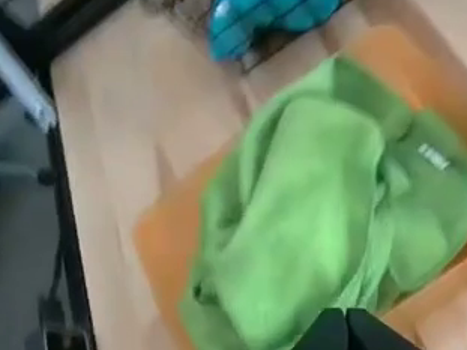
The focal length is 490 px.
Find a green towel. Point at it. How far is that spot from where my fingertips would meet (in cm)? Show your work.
Where the fingertips would meet: at (351, 331), depth ~ 10.9 cm
Green towel: at (325, 232), depth ~ 27.4 cm
Ahead = object depth - fingertip depth = 27.4 - 10.9 = 16.5 cm
Right of the fingertips ~ 0.1 cm
Down from the fingertips ~ -2.7 cm
Total distance = sqrt(ahead**2 + right**2 + down**2) = sqrt(16.5**2 + 0.1**2 + (-2.7)**2) = 16.7 cm
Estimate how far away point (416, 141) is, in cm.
30.8
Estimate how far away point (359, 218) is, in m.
0.277
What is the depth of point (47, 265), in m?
1.869
